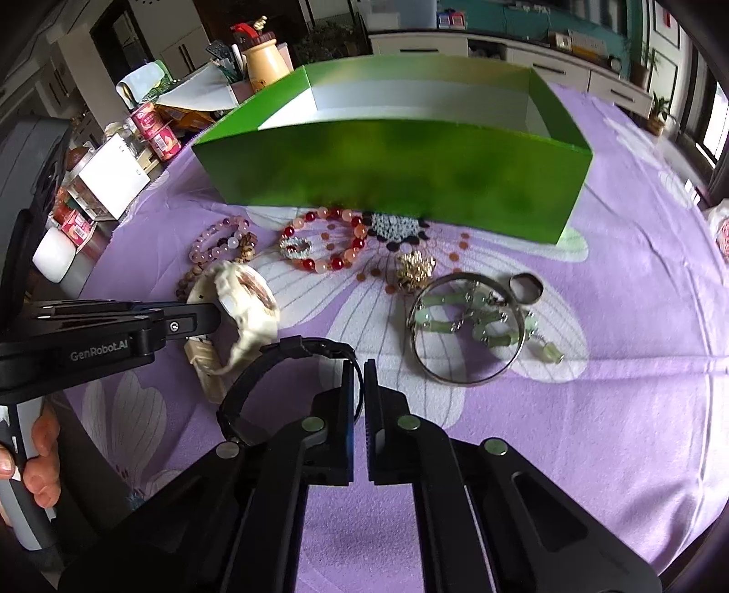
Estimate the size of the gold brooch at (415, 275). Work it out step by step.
True size ~ 2.3 cm
Endpoints: (414, 291), (417, 250)
Apparent size = sqrt((417 - 414)**2 + (291 - 250)**2) = 41 px
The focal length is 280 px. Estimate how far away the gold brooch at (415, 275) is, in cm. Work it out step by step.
Distance = focal length * true size / apparent size = 280 * 2.3 / 41 = 15.7 cm
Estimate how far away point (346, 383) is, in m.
0.105
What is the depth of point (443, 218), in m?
0.172
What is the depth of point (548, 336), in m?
0.125
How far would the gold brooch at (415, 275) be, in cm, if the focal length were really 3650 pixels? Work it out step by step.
Distance = focal length * true size / apparent size = 3650 * 2.3 / 41 = 204.8 cm
